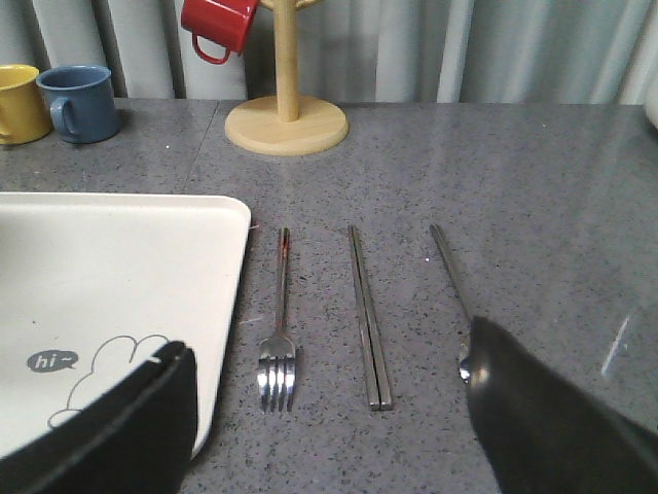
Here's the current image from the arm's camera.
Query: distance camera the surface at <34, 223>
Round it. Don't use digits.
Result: Forty-five centimetres
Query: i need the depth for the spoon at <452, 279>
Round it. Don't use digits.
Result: Forty centimetres
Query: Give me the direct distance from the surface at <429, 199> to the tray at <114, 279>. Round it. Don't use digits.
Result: Twenty-nine centimetres
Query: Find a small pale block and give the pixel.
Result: Not in the image
